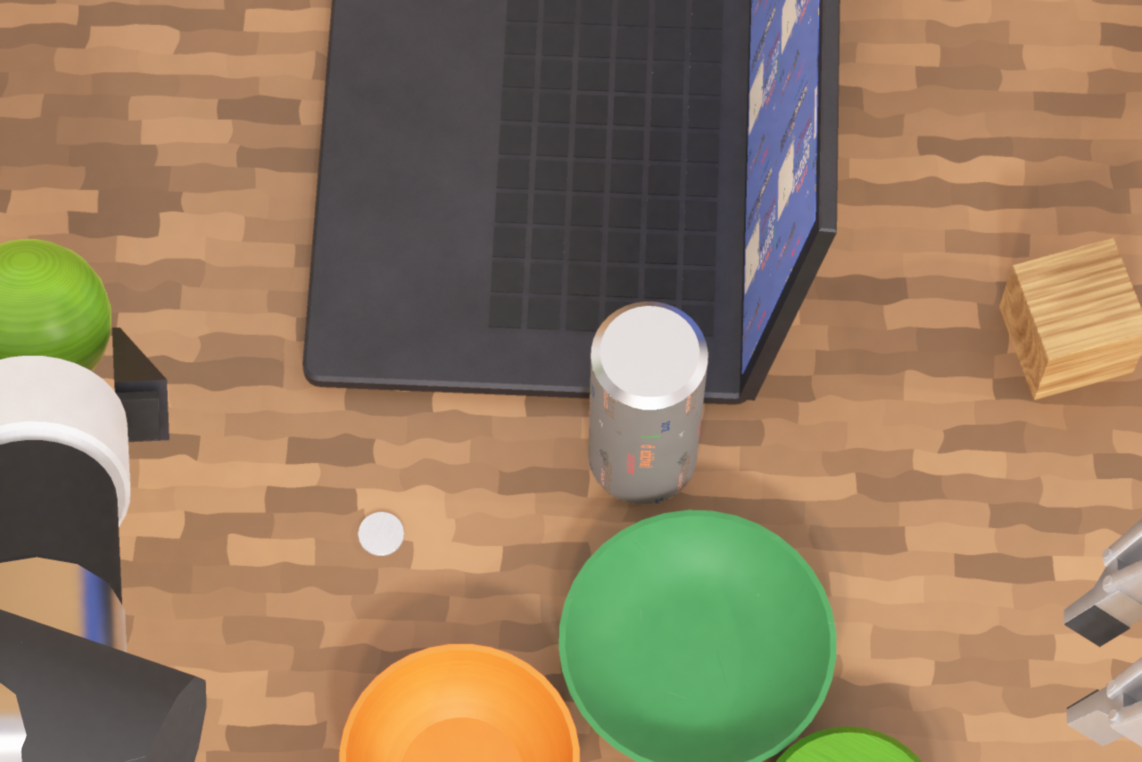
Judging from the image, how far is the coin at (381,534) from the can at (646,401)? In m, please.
0.18 metres.
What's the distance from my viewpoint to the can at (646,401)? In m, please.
1.47 metres.
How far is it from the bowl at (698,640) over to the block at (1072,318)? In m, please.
0.24 metres.
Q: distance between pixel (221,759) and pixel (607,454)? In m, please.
0.23 metres.
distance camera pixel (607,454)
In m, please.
1.55 metres.
